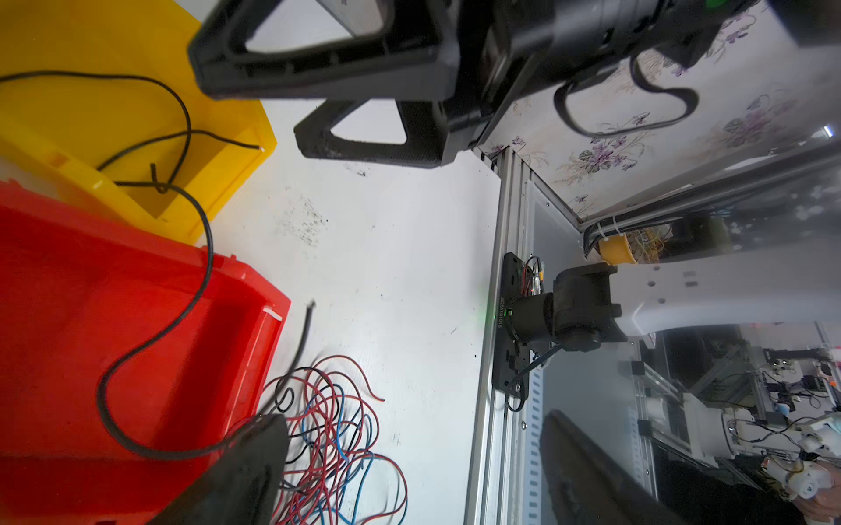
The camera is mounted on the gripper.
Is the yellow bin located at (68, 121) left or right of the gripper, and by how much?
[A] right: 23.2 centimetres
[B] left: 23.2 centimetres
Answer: B
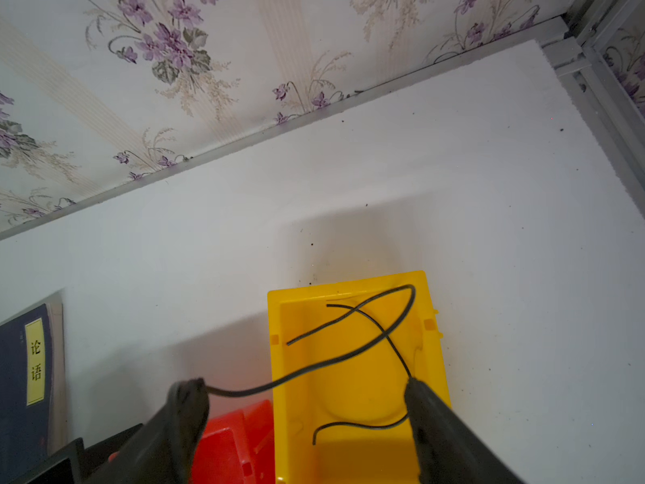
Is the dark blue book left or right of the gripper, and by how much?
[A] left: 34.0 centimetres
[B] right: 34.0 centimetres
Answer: A
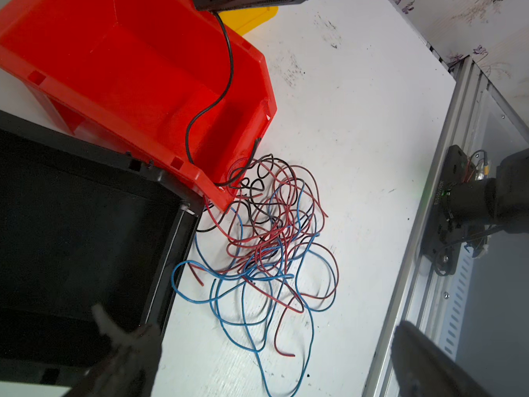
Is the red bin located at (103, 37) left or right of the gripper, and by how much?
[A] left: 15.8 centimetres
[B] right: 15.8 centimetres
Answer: A
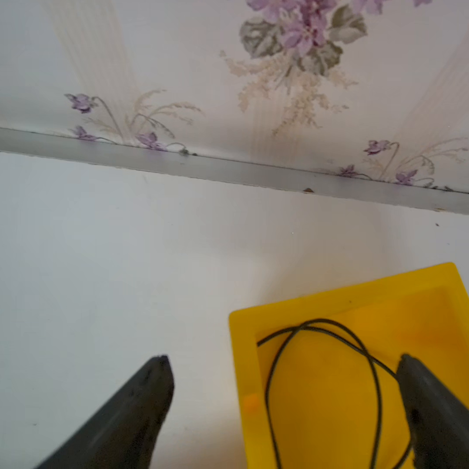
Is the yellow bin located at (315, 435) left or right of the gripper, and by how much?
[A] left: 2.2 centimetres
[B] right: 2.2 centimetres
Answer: B
